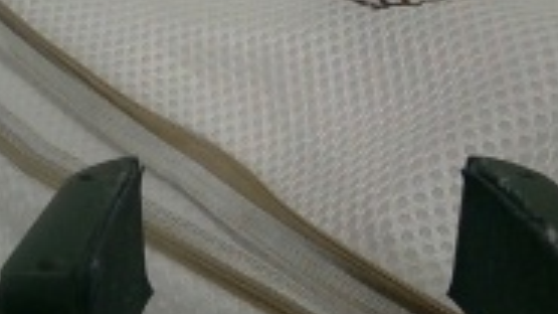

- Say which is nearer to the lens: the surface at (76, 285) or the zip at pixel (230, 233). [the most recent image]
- the surface at (76, 285)
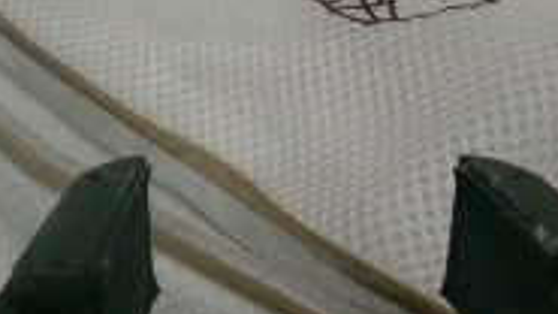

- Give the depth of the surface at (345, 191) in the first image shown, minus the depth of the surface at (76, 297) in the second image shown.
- 8.3 cm
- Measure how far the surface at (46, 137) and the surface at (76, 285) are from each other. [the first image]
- approximately 11.5 cm
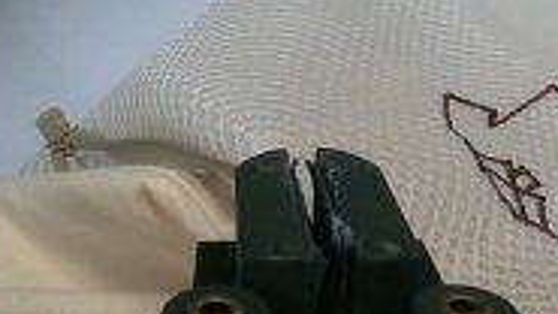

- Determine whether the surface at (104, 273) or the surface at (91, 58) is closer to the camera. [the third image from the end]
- the surface at (104, 273)
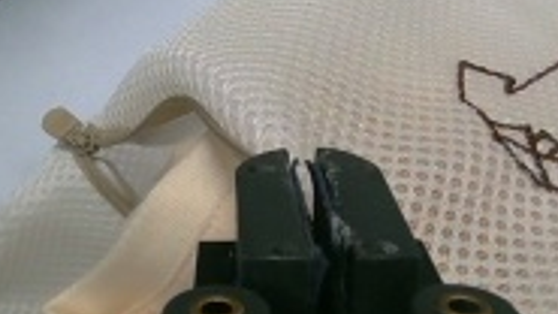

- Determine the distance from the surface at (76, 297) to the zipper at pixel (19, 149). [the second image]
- approximately 11.6 cm
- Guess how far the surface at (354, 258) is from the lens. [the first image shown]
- approximately 14.0 cm
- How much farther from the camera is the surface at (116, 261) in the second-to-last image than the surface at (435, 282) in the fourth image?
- 7.2 cm
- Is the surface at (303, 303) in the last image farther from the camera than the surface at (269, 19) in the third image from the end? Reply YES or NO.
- NO
